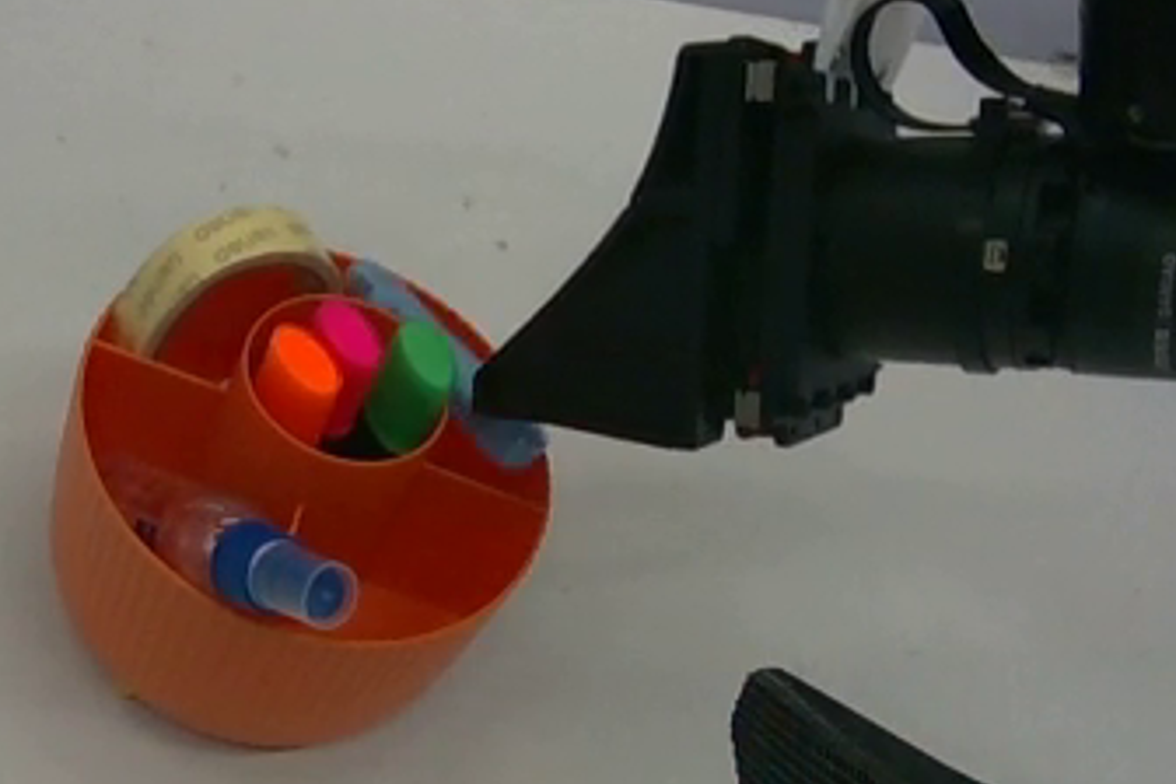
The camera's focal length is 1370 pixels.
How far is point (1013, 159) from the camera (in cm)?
30.9
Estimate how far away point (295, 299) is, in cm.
39.6
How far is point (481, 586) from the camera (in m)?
0.432
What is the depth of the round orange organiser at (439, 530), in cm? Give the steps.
Real size ≈ 14.1 cm
Opposite edges: (94, 334), (436, 676)
Size in the image = √((436 − 94)² + (676 − 334)²) = 484 px
Distance from the camera = focal length × real size / size in the image = 1370 × 14.1 / 484 = 39.9 cm
